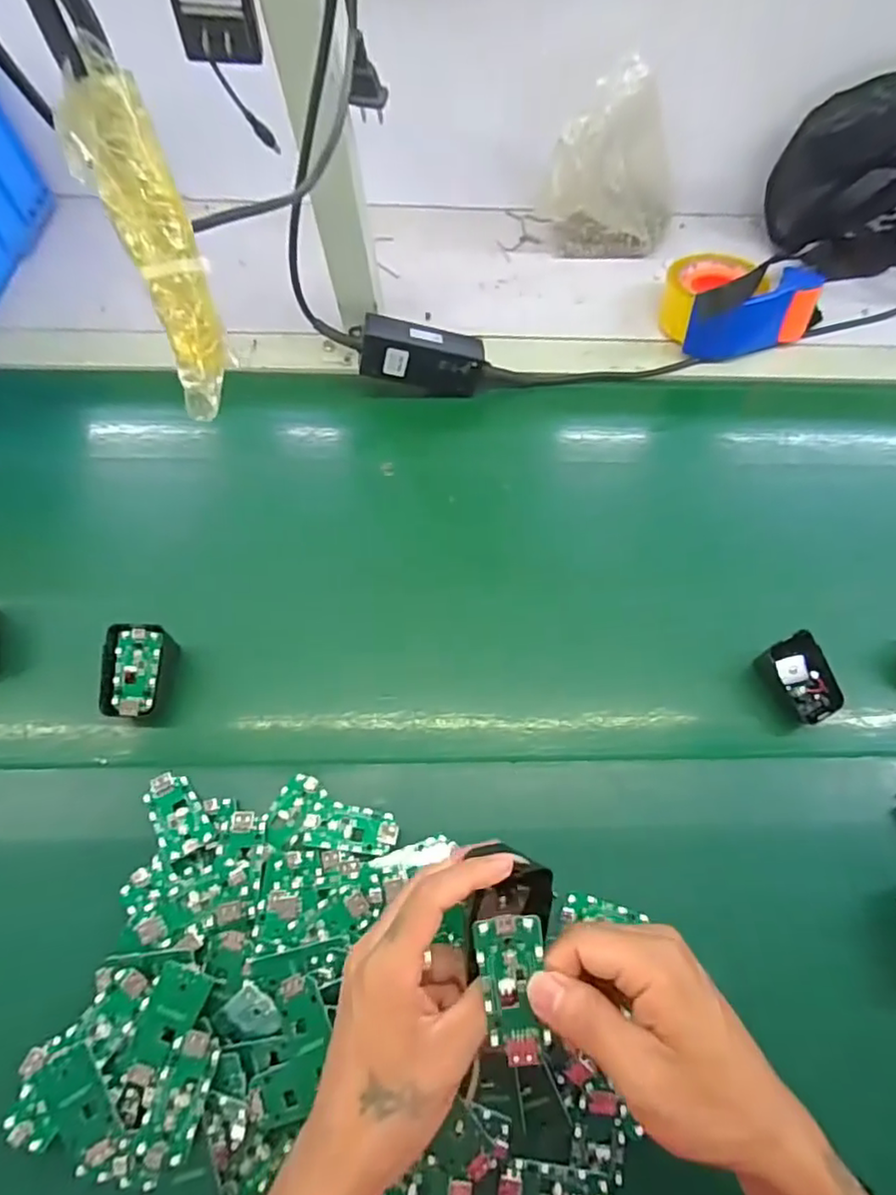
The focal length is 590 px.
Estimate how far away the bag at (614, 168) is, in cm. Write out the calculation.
Edges: (633, 54), (633, 258)
Real size ≈ 22.1 cm
Size in pixels = 258 − 54 = 204 px
Depth = focal length × real size / size in pixels = 590 × 22.1 / 204 = 63.9 cm
